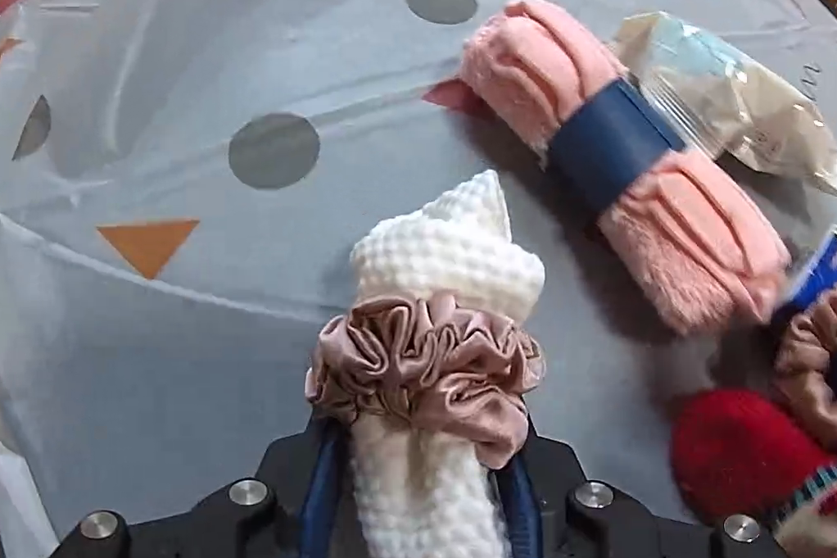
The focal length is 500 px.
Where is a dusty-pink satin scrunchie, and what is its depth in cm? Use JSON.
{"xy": [432, 363], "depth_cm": 9.1}
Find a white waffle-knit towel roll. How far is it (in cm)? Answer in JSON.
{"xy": [428, 507], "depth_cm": 8.8}
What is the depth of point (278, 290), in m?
0.141
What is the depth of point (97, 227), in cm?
14.2
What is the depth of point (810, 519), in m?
0.090
